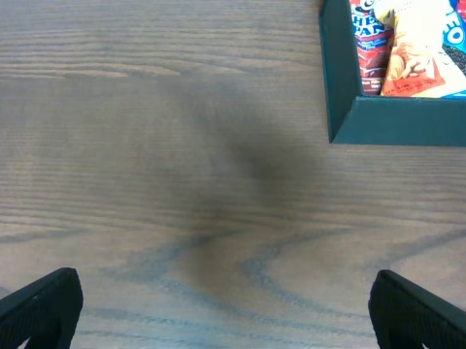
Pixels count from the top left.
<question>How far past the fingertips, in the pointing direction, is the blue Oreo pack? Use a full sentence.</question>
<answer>The gripper's remaining advance to be level with the blue Oreo pack is 226 mm.</answer>
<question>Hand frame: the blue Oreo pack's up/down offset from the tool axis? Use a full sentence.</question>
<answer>In the gripper's frame, the blue Oreo pack's up/down displacement from the approach line is 60 mm up.</answer>
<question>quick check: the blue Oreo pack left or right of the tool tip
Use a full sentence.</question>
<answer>Compared with the jaws, the blue Oreo pack is off to the right.</answer>
